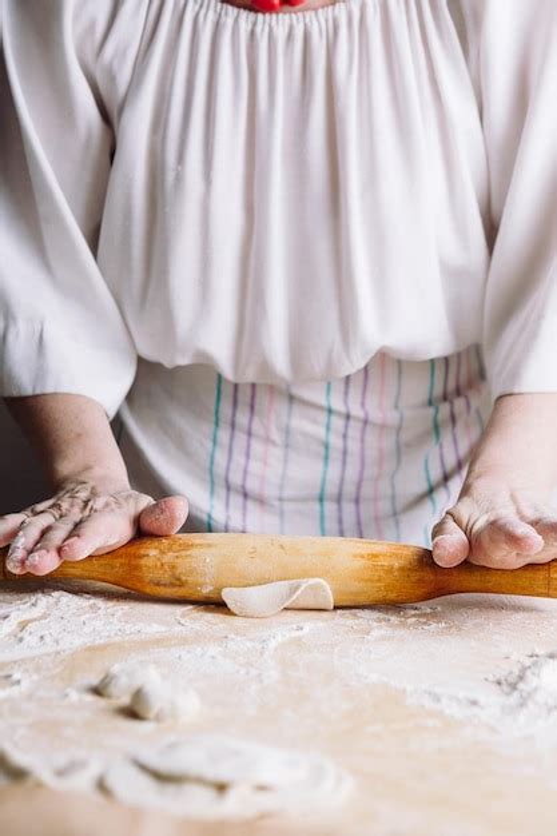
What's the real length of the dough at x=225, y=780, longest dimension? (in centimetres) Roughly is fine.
13 cm
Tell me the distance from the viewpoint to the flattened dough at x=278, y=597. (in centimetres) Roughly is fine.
121 cm
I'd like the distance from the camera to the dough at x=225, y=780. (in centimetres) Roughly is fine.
90 cm
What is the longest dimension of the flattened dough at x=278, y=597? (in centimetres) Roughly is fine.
8 cm
